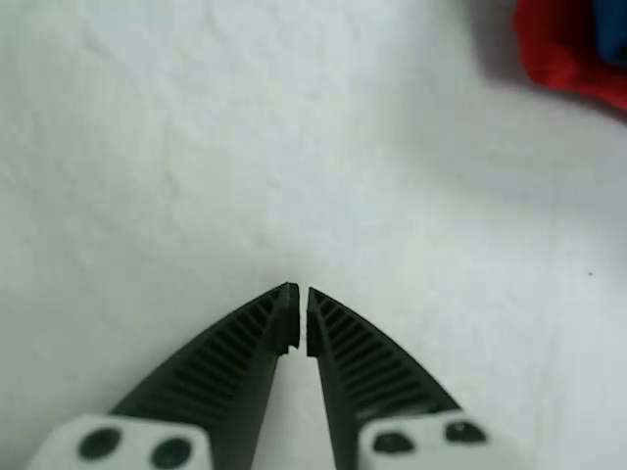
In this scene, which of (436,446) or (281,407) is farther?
(281,407)

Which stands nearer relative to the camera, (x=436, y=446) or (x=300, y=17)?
(x=436, y=446)

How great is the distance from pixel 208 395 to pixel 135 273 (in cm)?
6.2

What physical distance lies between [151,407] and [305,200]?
77 mm

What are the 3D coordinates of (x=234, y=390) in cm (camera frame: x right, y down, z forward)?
(-1.8, 3.1, 8.7)

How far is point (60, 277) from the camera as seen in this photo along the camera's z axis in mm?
133

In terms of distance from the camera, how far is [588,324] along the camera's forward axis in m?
0.144

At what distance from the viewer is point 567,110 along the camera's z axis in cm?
15.0

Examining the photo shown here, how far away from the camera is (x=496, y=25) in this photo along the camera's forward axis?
0.495 ft

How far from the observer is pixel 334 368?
9.4cm

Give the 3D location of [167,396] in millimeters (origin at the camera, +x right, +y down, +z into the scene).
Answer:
(-30, 31, 85)

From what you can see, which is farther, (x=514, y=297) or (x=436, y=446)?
(x=514, y=297)

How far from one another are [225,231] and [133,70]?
59 millimetres

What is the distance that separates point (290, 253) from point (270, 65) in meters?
0.062

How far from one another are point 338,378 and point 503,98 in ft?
0.364

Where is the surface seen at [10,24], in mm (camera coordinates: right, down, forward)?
(-100, -67, 139)

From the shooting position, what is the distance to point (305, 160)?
5.58 inches

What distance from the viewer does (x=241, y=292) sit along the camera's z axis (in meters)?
0.136

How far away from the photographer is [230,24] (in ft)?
0.473

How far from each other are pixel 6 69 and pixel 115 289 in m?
0.078

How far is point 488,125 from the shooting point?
14.8 centimetres
